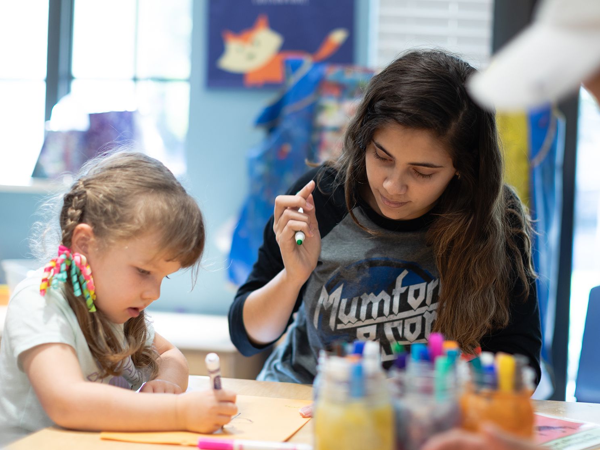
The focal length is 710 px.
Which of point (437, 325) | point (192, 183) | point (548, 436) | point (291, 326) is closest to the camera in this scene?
point (548, 436)

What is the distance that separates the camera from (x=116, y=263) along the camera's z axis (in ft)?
3.87

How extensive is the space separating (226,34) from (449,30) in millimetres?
855

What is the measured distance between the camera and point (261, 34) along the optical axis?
272 centimetres

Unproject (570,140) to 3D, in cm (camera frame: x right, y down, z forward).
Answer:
(106, -33, 271)

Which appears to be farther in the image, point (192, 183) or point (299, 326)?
point (192, 183)

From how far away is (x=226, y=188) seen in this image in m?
2.80

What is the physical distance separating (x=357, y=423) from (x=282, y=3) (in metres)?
2.25

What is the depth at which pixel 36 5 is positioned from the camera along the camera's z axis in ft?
10.0

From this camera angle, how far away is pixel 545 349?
2453 mm

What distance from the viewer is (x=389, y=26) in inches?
106

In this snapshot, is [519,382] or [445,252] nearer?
[519,382]

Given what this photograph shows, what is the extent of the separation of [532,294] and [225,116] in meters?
1.66

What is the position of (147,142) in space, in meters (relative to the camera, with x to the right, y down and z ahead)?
(-0.61, -0.33, 2.88)

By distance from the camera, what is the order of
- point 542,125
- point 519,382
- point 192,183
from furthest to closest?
point 192,183 > point 542,125 > point 519,382

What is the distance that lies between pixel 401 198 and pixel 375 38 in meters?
1.50

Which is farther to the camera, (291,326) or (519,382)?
(291,326)

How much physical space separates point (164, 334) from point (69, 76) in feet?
4.37

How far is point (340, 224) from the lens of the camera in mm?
1508

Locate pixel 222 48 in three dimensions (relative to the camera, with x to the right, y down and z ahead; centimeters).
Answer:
(-30, -69, 276)

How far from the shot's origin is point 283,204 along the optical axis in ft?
4.57

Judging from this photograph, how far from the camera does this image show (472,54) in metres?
2.59

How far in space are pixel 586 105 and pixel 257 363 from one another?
1618 millimetres
